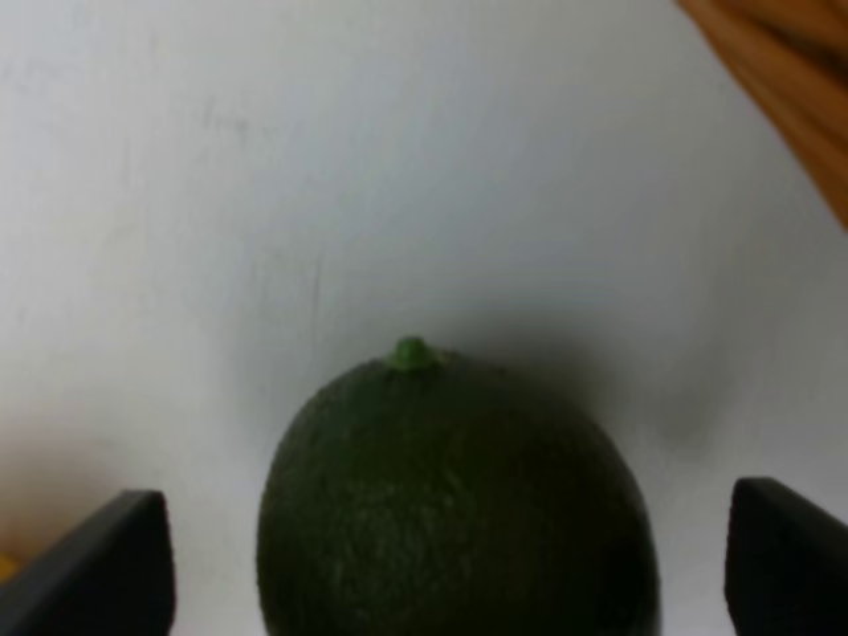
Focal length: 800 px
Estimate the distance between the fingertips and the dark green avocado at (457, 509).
About 2.5 cm.
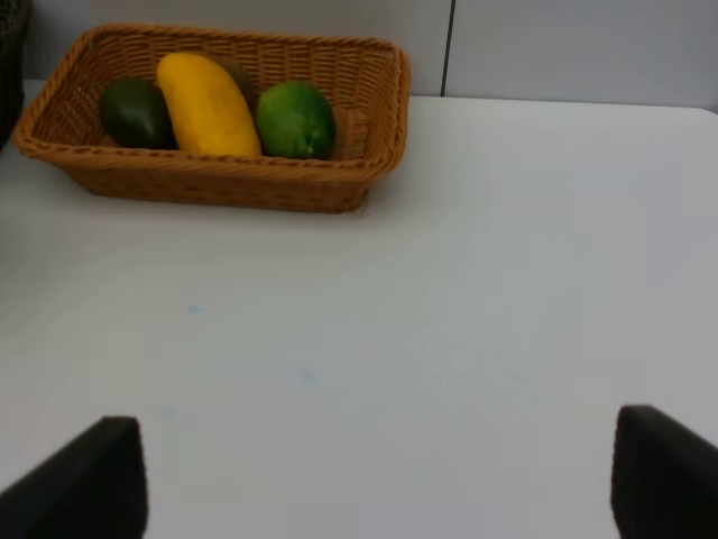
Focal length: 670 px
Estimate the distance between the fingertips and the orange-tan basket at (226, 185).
About 41.9 cm.
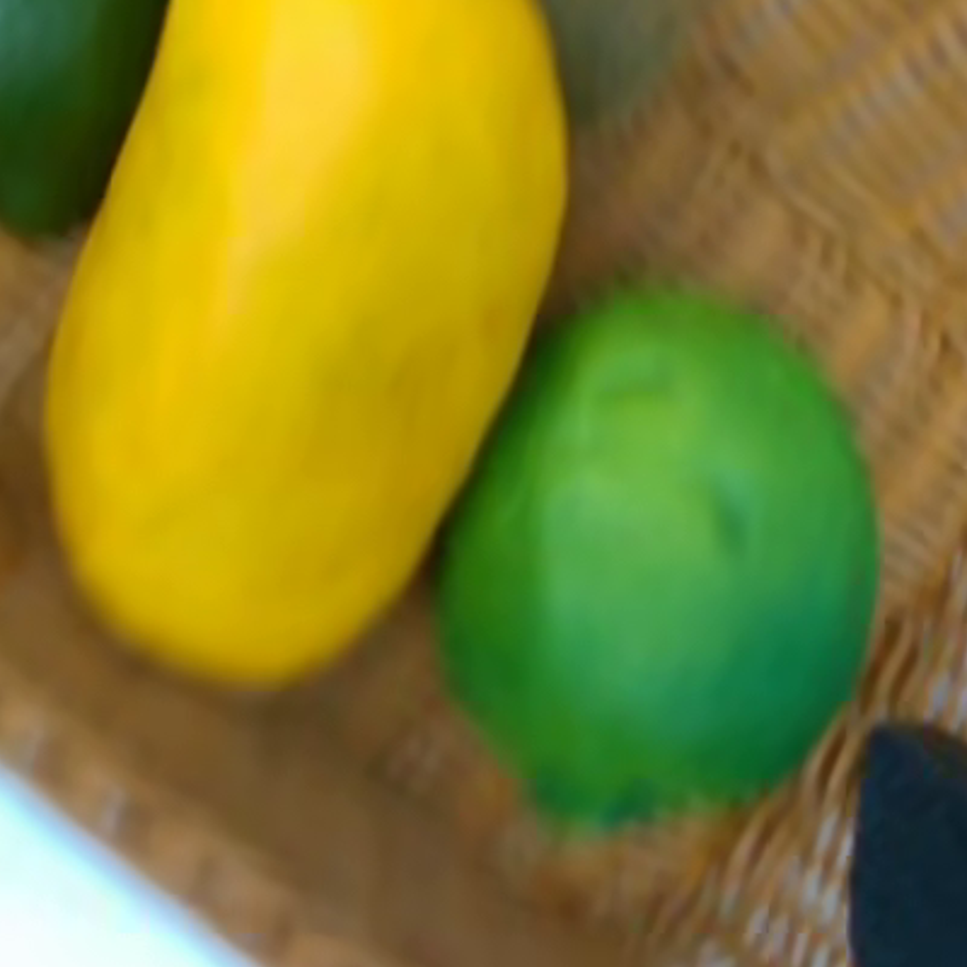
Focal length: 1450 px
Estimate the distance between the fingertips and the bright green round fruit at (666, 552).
About 9.8 cm.
